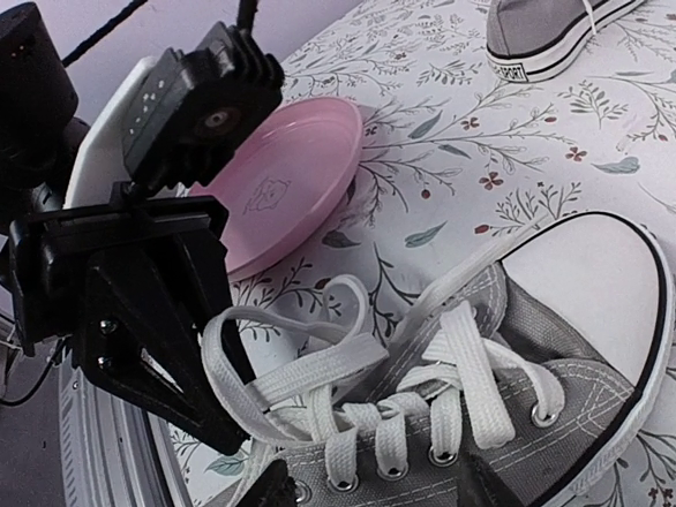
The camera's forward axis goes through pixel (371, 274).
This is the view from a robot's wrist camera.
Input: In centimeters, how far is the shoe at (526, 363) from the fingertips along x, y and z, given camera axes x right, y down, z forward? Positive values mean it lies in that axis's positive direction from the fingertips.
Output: 4.3, -2.7, 1.0
